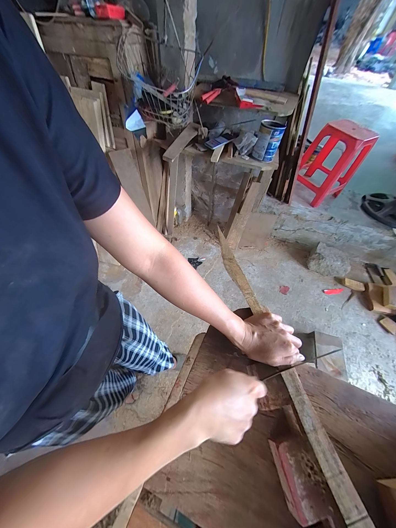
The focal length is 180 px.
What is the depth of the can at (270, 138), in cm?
101.1
